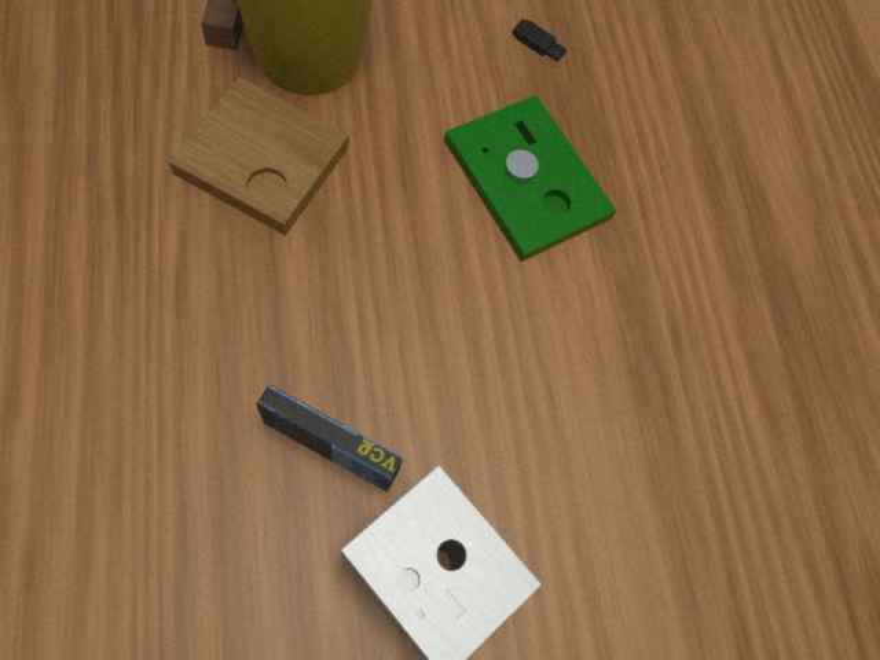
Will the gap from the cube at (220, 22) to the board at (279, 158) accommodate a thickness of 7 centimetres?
No.
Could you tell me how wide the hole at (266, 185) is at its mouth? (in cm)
3 centimetres.
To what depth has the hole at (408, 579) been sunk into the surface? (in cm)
1 centimetre.
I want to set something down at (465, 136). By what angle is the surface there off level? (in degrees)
0°.
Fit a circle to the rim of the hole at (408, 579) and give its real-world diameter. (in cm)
1 centimetre.
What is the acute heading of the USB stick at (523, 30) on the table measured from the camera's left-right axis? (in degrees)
36°.
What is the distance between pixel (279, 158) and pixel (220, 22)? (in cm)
12 centimetres.
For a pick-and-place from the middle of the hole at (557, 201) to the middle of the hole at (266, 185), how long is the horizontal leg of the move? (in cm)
20 centimetres.
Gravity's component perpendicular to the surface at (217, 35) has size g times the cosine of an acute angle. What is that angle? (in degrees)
90°.
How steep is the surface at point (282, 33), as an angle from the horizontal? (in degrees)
87°.
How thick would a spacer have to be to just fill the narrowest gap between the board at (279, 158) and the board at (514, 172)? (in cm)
7 centimetres.
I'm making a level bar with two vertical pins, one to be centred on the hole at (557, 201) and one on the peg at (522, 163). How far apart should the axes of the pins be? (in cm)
4 centimetres.
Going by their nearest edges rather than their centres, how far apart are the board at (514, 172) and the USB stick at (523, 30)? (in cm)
5 centimetres.
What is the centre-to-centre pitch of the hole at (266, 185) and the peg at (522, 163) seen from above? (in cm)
18 centimetres.
